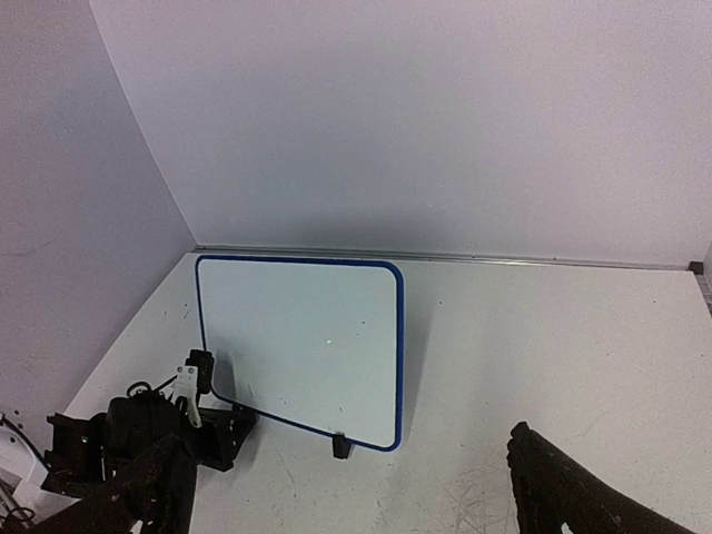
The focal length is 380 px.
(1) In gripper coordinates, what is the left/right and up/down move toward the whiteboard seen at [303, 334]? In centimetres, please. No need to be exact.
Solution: You'd move 5 centimetres to the left and 17 centimetres down.
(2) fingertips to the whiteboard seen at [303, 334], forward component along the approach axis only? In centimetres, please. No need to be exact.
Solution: Approximately 29 centimetres.
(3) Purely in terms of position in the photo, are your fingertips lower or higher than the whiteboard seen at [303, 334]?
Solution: In the photo, the fingertips appear lower than the whiteboard seen at [303, 334].
